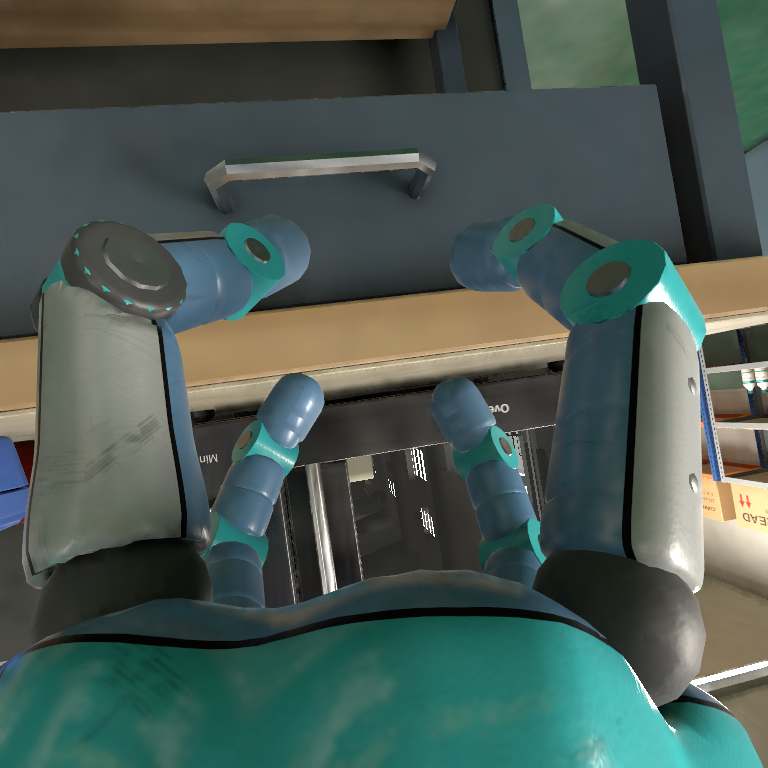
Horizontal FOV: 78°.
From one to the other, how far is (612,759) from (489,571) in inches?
3.31

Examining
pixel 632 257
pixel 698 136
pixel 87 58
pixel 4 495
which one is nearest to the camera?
pixel 632 257

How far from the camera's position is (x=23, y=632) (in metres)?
0.713

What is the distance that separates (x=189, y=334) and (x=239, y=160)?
8.7cm

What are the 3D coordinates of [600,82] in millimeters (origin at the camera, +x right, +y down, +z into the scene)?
(619, -862, 1341)

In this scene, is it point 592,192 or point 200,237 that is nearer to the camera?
point 200,237

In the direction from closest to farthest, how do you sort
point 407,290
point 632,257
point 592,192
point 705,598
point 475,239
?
point 632,257
point 475,239
point 407,290
point 592,192
point 705,598

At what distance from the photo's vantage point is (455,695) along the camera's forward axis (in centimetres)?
2.8

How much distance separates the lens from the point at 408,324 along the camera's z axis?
245mm

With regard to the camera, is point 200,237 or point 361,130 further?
point 361,130

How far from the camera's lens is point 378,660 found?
30mm

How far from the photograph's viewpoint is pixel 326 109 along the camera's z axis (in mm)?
276

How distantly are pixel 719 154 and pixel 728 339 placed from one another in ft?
14.707

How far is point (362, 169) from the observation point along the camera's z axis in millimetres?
236

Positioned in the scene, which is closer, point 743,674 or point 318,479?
point 318,479

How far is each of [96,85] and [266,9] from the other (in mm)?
321

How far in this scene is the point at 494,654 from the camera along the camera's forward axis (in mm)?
30

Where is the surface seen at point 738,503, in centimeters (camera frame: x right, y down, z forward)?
(268.8, 90.6, 355.7)

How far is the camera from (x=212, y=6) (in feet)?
2.215

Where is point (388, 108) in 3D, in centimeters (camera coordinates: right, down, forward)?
(0.3, -16.5, 28.1)

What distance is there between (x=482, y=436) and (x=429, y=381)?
17.48 inches

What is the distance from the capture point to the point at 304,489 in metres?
0.401

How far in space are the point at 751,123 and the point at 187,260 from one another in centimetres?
233.5
